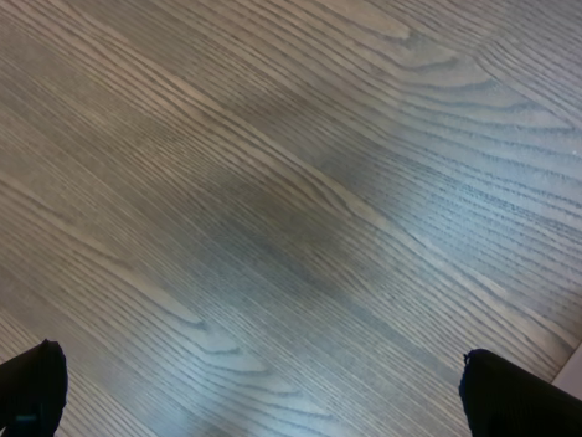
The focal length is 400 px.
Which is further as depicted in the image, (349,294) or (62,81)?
(62,81)

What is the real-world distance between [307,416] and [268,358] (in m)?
0.059

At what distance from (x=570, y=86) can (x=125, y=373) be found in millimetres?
425

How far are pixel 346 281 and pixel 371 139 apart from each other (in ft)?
0.368

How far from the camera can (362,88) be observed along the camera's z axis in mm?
309

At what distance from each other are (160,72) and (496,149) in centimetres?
27.0

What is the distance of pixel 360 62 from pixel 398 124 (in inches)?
2.17

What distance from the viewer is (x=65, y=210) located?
35.8 centimetres

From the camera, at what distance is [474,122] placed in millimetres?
299

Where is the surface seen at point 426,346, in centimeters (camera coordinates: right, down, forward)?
(10.5, 10.1, 32.0)

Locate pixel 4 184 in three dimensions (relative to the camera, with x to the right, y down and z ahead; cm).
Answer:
(-27.3, -3.2, 36.6)

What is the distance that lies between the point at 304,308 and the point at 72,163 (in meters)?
0.243

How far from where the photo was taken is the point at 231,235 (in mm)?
336

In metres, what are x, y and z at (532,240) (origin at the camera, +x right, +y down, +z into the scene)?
(0.175, 0.016, 0.301)

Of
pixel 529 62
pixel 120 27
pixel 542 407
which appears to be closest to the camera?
pixel 542 407

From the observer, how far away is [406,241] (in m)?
0.315

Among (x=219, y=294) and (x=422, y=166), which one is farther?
(x=219, y=294)

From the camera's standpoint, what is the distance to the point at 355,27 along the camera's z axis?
306mm

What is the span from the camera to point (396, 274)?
31.8 cm

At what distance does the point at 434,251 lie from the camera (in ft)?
1.023

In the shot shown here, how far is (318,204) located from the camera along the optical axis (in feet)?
1.058

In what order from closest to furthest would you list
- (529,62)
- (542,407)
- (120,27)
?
(542,407) < (529,62) < (120,27)

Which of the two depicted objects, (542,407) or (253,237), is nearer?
(542,407)
